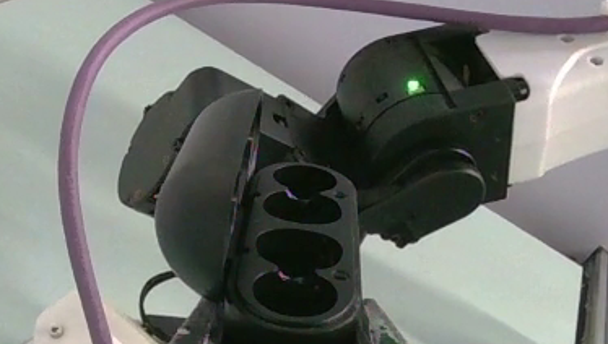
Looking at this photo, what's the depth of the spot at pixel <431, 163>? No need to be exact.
11 inches

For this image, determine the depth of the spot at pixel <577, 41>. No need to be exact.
12 inches

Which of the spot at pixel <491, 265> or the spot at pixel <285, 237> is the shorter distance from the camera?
the spot at pixel <285, 237>

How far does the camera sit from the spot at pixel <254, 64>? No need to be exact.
35 inches

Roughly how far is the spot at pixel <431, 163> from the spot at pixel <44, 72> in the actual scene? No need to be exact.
21 inches

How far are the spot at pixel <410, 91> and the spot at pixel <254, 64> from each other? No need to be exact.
24 inches

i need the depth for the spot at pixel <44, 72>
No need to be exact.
27 inches

